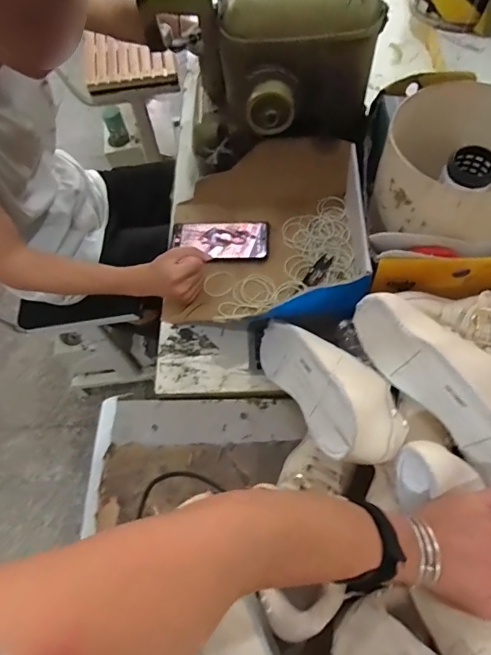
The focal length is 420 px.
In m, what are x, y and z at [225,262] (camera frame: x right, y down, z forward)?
(-0.033, -0.107, 0.698)

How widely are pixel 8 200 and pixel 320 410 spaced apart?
0.611m

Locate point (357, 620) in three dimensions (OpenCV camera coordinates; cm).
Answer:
(10.8, 28.3, 41.0)

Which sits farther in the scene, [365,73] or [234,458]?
[365,73]

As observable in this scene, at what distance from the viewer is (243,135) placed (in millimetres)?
687

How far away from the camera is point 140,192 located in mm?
1141

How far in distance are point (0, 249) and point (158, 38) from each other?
40.1 cm

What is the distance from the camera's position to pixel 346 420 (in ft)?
1.355

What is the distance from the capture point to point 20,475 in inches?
54.56

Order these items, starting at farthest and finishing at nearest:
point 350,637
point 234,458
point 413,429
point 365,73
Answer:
point 365,73 > point 234,458 > point 413,429 > point 350,637

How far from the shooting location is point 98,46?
139.1cm

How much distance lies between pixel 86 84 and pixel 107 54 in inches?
5.54

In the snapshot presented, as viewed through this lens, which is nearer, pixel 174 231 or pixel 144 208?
pixel 174 231

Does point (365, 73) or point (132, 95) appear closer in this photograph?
point (365, 73)

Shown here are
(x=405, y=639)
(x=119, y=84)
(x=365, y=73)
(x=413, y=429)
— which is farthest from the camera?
(x=119, y=84)

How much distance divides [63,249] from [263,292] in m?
0.458

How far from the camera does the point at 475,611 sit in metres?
0.353

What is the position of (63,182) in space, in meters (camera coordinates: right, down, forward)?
(-0.376, -0.299, 0.876)

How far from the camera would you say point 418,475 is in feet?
1.444

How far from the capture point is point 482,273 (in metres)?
0.555

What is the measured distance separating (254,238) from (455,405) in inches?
16.17

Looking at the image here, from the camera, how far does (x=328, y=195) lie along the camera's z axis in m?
0.730

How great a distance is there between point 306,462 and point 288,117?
0.466 metres
